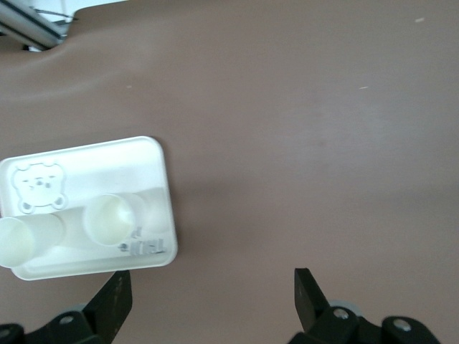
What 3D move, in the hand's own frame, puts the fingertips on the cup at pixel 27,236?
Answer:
left by 11.3 inches; down by 2.4 inches; forward by 9.4 inches
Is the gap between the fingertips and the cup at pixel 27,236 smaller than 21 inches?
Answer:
yep
